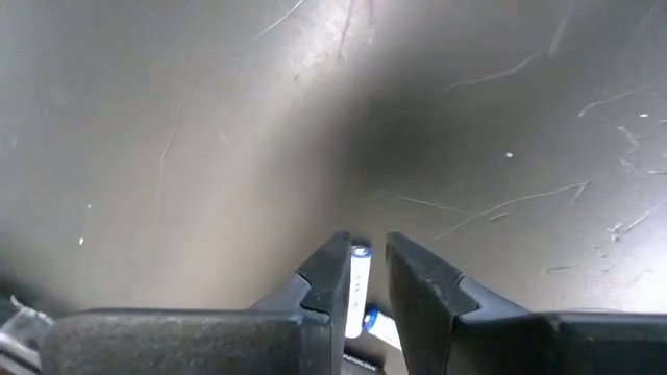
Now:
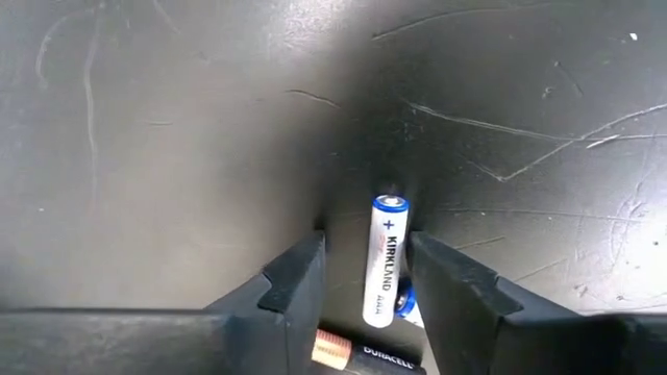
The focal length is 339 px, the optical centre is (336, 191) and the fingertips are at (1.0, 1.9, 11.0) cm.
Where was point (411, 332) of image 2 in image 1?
[374, 343]
